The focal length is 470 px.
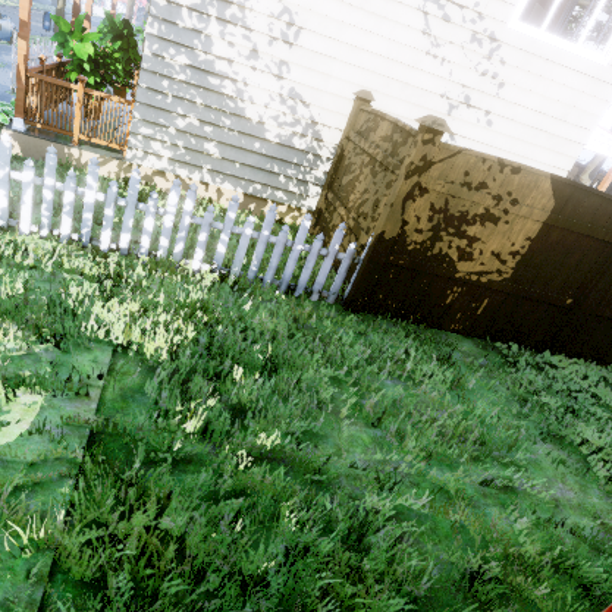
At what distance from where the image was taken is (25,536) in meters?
2.43

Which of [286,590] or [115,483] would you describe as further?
[115,483]

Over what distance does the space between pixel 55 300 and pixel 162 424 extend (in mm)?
1897

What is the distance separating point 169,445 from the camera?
3.44 metres

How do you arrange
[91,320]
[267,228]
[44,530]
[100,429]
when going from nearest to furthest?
[44,530], [100,429], [91,320], [267,228]

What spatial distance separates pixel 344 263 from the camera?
626 centimetres

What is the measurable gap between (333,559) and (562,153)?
895cm

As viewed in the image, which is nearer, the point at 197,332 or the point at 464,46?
the point at 197,332

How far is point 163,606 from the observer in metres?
2.46

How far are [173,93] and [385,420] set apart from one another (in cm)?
616

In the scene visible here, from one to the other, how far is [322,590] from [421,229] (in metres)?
4.48

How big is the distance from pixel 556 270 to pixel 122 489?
6301 mm

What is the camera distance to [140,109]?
7.49 m

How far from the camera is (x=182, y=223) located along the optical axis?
5.56m

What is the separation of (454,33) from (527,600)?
7.93 metres

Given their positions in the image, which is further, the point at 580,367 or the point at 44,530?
the point at 580,367

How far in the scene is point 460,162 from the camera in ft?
19.0

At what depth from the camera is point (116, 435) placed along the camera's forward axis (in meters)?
3.32

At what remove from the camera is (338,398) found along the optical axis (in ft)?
15.3

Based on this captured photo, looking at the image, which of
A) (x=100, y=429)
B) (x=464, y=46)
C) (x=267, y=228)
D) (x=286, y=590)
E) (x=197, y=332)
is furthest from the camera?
(x=464, y=46)

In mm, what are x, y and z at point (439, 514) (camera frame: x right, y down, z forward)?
(1020, 1632, 3806)

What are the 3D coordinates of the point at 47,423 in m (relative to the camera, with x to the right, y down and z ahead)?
(-1.82, 0.83, 3.11)

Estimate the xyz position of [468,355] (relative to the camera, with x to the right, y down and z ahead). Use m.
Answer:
(2.13, 0.67, 6.56)
